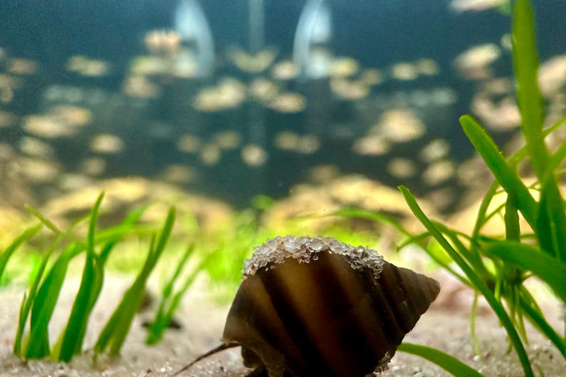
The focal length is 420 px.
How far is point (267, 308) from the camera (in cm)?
5.8
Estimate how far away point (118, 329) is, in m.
0.088
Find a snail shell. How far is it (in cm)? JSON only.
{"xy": [322, 308], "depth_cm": 5.8}
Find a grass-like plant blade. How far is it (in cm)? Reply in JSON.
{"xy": [473, 281], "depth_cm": 6.2}
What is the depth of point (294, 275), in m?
0.058
